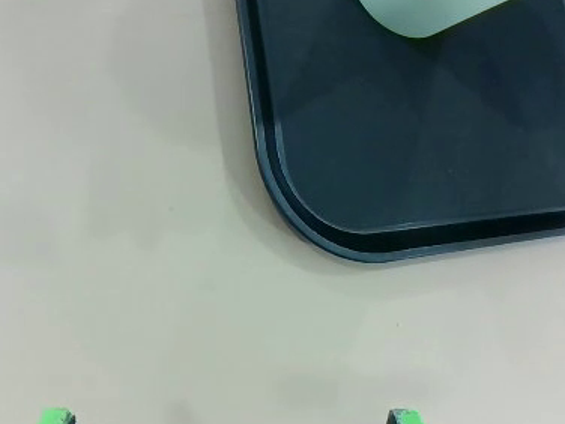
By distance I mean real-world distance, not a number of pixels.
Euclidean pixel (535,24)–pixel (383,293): 22 centimetres
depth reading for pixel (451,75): 30 centimetres
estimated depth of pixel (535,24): 33 centimetres
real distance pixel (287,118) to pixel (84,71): 10 centimetres
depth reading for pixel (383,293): 28 centimetres
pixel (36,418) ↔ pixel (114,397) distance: 4 centimetres
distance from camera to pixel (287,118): 27 centimetres
